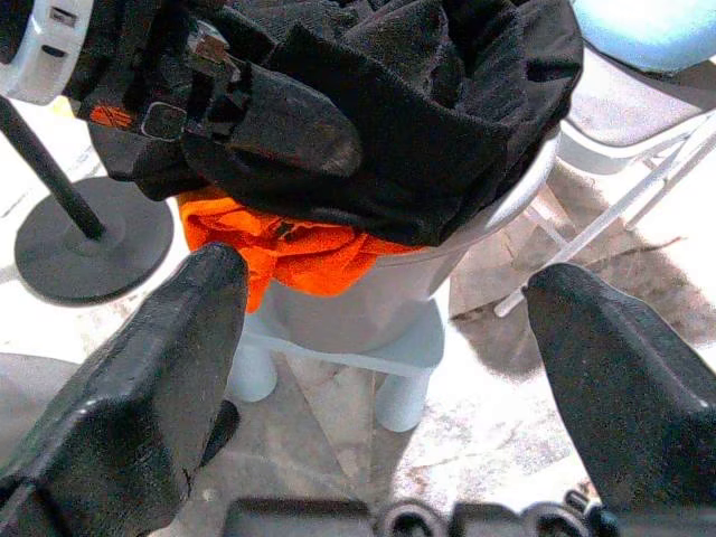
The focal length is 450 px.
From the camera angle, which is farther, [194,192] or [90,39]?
[194,192]

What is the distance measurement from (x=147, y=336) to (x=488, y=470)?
0.81 m

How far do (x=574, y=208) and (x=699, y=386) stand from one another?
3.555 ft

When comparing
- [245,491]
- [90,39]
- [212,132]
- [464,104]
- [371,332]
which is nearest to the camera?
[90,39]

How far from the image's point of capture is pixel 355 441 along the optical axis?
0.77m

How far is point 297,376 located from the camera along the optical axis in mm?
816

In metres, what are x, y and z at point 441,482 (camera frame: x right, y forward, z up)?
(0.140, 0.747, -0.357)

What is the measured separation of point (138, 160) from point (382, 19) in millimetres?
174

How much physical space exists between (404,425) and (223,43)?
2.339 feet

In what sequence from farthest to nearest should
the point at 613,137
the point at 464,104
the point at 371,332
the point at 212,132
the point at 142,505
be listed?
the point at 613,137, the point at 371,332, the point at 464,104, the point at 212,132, the point at 142,505

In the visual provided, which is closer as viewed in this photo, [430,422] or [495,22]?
[495,22]

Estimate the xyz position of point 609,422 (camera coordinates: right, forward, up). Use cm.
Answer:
(4.2, 7.5, -2.6)

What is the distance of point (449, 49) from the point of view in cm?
31.0

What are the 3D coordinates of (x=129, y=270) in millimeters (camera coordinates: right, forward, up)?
(-436, 874, -9)

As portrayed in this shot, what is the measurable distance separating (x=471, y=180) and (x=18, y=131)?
72.8cm

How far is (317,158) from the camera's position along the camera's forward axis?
7.29 inches

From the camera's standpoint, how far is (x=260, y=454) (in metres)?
0.75

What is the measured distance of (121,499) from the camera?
0.205 feet

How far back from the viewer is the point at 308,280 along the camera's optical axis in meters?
0.27

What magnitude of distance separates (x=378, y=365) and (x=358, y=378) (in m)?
0.27

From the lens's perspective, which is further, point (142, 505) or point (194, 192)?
point (194, 192)

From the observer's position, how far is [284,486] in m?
0.73

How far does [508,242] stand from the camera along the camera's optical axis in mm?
982
